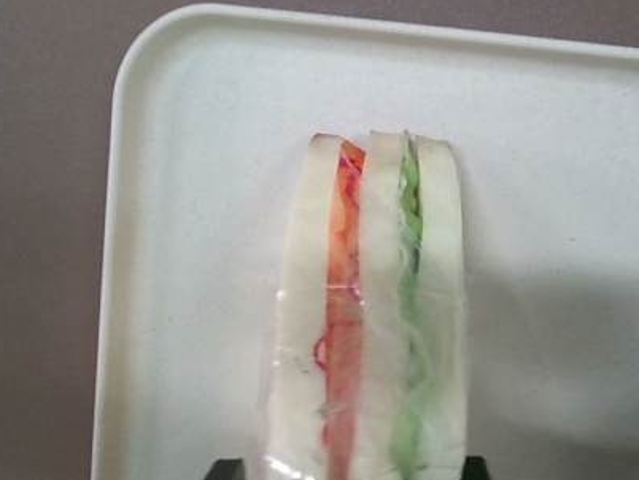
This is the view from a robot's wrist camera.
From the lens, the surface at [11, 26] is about 23.6 cm away.
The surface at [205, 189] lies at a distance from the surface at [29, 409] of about 11.6 cm.
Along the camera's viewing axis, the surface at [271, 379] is 13.8 cm out.
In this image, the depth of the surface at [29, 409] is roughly 25.3 cm.
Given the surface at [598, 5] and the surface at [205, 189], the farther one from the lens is the surface at [205, 189].
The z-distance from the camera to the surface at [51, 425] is 25.1 cm.
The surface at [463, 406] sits 13.6 cm from the camera.
